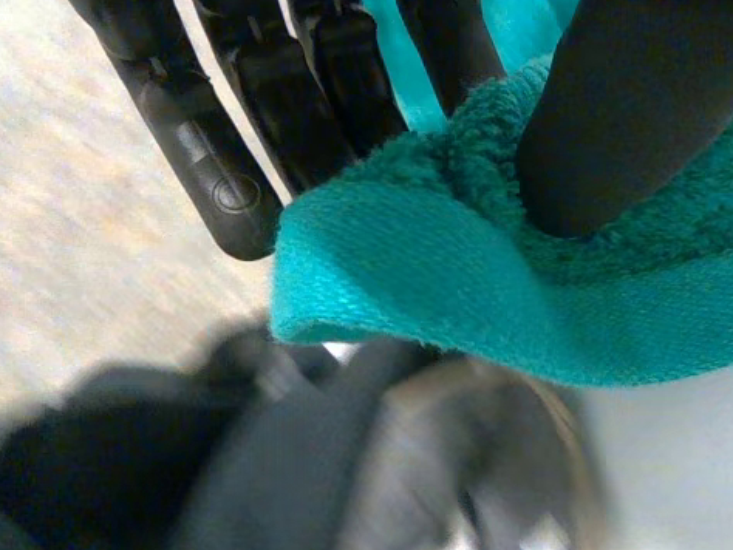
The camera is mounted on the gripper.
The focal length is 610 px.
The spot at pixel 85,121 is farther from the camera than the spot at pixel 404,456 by 12 in.
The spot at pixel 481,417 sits 7 in from the camera.
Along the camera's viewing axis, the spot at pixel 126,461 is 7 in out.
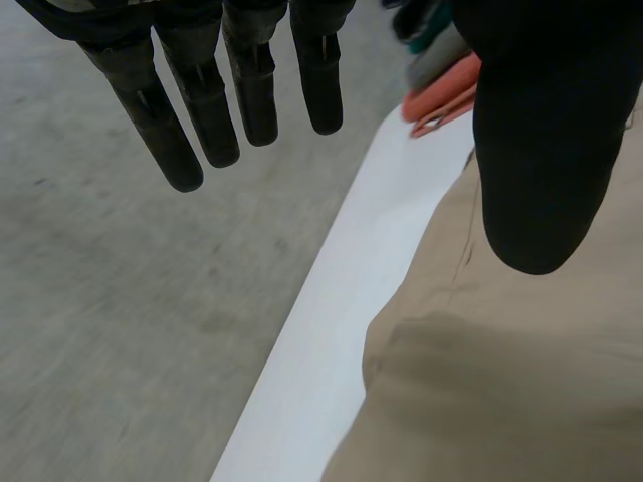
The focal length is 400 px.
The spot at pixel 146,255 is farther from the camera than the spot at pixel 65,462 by 4 in.
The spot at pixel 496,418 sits 10 in from the camera.
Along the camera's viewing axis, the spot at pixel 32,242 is 21 in out.
